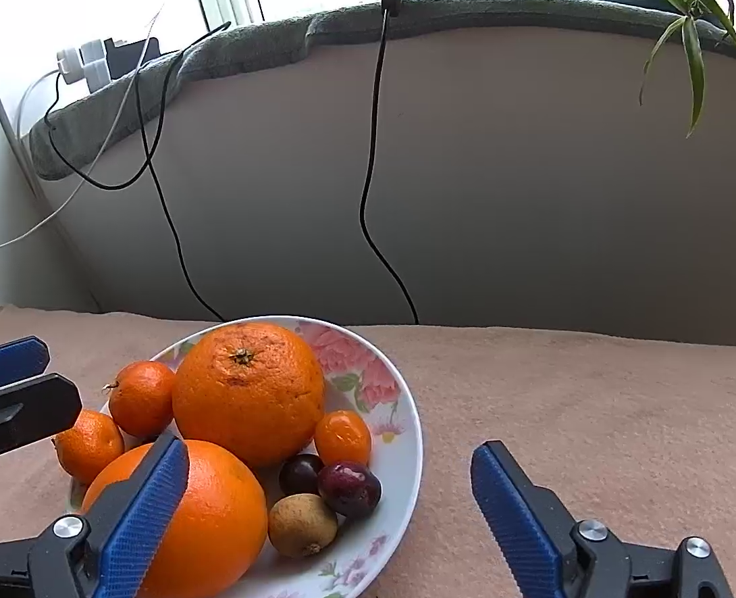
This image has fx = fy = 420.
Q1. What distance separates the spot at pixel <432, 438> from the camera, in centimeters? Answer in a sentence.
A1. In this image, the depth of the spot at pixel <432, 438> is roughly 19.3cm.

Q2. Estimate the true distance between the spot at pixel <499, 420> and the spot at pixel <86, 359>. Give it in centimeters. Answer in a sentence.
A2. Going straight from the spot at pixel <499, 420> to the spot at pixel <86, 359> covers 31.1cm.

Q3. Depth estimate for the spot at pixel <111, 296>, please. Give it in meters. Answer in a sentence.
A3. The estimated depth of the spot at pixel <111, 296> from the camera is 0.548m.

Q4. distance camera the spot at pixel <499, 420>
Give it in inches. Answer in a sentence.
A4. From the lens, the spot at pixel <499, 420> is about 7.7in away.

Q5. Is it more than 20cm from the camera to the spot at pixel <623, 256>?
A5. yes

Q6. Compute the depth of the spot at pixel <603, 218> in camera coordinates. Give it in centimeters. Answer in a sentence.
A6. The estimated depth of the spot at pixel <603, 218> from the camera is 31.5cm.

